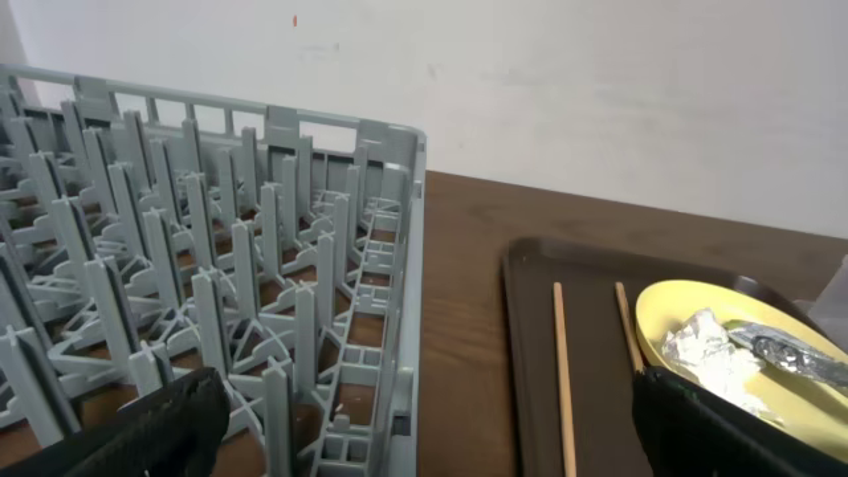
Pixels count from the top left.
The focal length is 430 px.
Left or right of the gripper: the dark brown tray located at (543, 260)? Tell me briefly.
Right, no doubt.
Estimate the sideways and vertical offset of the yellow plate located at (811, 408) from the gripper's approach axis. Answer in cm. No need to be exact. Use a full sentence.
Move the gripper 30 cm to the right and 19 cm down.
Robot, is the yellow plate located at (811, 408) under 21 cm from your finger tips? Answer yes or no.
no
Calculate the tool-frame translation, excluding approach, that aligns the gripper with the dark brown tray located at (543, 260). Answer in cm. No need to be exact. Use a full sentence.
It's 12 cm to the right and 14 cm down in the gripper's frame.
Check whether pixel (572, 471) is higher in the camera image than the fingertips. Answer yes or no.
No.
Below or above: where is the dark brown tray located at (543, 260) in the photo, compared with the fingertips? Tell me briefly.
In the photo, the dark brown tray located at (543, 260) is above the fingertips.
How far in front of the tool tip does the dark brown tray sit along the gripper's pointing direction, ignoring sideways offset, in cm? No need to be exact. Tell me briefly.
32 cm more.
